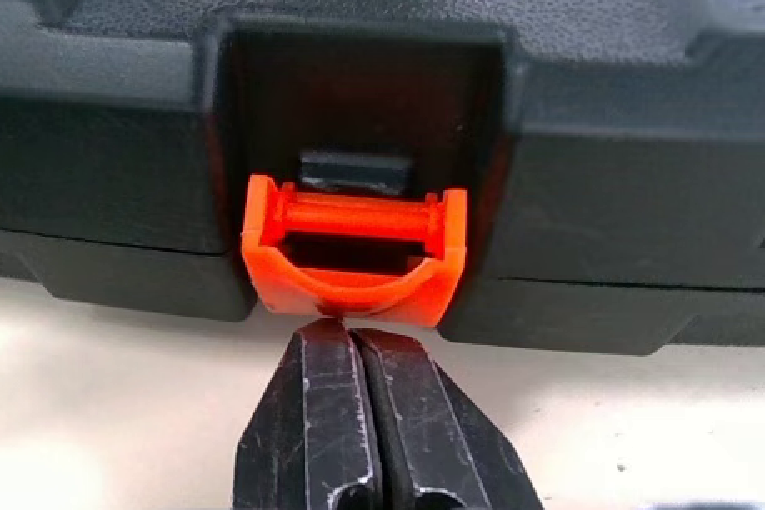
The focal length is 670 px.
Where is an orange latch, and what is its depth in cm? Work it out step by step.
Pixel: (284, 215)
Edge pixels: (241, 243), (464, 259)
Span in pixels = √((464 - 241)² + (259 - 243)²) = 224 px
Real span ≈ 2.9 cm
Distance = focal length · real span / span in pixels = 670 · 2.9 / 224 = 8.7 cm
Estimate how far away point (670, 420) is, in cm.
11.9
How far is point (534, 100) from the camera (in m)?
0.07
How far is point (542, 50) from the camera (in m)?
0.07
